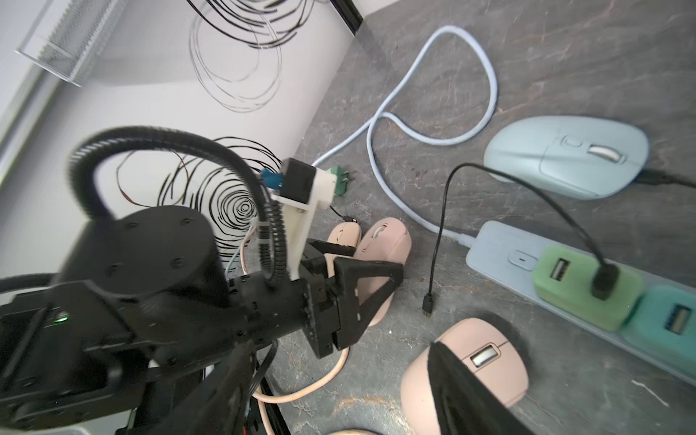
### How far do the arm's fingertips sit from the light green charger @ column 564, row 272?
~5.2 in

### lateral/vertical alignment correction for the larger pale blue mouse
right 7.1 in, then up 1.7 in

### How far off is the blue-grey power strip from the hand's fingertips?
~6.6 in

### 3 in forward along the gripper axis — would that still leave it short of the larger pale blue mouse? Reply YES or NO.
YES

